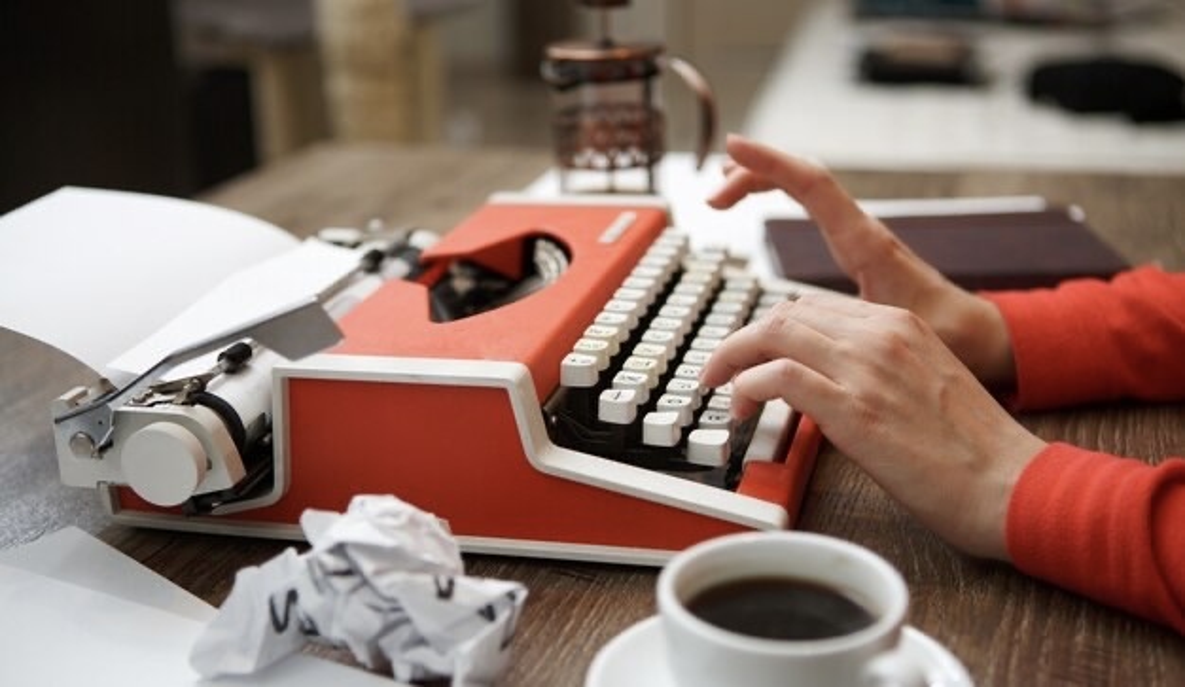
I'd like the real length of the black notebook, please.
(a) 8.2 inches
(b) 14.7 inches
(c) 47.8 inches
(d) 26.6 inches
(a)
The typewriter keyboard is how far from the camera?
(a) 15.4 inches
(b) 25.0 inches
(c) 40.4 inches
(c)
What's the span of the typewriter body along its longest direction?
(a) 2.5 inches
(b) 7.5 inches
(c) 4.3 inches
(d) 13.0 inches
(d)
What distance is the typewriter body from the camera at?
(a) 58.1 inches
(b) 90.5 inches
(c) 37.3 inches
(c)
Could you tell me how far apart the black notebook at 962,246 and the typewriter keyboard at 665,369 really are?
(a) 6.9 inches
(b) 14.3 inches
(b)
